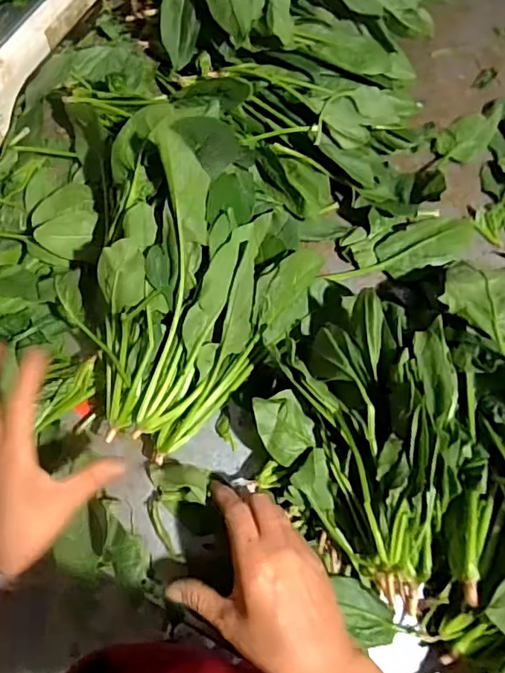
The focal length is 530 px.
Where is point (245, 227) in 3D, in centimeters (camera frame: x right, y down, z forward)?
(-0.8, -10.0, 47.0)

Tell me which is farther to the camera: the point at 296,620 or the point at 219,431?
the point at 219,431

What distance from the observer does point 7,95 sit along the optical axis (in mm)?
485

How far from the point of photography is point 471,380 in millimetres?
460

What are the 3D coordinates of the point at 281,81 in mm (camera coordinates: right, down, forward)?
(30, -270, 537)

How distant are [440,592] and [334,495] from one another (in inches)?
3.85

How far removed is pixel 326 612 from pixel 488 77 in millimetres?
617

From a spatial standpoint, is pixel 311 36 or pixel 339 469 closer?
pixel 339 469

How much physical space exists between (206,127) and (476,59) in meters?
0.40

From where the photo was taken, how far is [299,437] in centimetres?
44.1

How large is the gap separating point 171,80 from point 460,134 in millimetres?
336

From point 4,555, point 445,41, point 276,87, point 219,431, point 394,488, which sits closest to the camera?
point 4,555

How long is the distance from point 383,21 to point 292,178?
22.4cm

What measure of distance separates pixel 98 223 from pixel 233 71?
0.22 meters

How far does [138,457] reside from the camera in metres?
0.46

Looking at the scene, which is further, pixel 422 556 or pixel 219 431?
pixel 219 431

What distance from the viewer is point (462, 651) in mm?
428

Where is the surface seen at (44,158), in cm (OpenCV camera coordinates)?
(-22.0, -18.8, 51.7)

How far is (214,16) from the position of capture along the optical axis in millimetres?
510

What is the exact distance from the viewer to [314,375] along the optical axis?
1.477ft

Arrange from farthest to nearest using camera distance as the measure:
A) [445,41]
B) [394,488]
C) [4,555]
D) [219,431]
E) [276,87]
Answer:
1. [445,41]
2. [276,87]
3. [219,431]
4. [394,488]
5. [4,555]

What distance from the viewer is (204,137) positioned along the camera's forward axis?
0.47 m

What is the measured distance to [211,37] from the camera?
21.07 inches
